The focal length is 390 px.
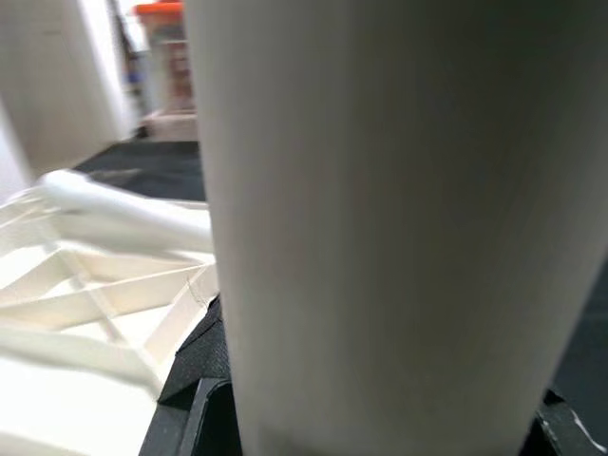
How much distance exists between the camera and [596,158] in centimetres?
4.1

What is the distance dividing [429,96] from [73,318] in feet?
0.953

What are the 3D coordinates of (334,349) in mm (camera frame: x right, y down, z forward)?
(4, 17, 52)

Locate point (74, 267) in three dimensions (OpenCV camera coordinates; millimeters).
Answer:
(-176, 34, 296)

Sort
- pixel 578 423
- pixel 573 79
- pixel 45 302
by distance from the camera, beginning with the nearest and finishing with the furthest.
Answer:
pixel 573 79
pixel 578 423
pixel 45 302

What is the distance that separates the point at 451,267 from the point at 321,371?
0.024 meters

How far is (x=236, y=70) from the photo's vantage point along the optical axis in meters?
0.043

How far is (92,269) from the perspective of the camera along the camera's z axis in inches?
11.74

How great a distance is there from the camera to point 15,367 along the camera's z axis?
0.734ft

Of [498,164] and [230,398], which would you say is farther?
[230,398]

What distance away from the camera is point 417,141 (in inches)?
1.55

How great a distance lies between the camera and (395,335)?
4.9 cm

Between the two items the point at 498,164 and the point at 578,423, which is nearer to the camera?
the point at 498,164

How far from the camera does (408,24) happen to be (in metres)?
0.036

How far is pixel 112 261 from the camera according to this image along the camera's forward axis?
0.981 feet

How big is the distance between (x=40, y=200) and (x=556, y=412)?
1.443 ft

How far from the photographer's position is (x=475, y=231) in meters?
0.042

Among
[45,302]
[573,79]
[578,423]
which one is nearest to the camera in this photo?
[573,79]

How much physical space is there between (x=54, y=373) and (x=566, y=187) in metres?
0.262

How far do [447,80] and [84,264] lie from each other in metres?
0.324

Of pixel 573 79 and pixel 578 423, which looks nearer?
pixel 573 79

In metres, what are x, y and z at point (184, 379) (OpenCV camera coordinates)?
(-0.019, 0.026, 0.063)
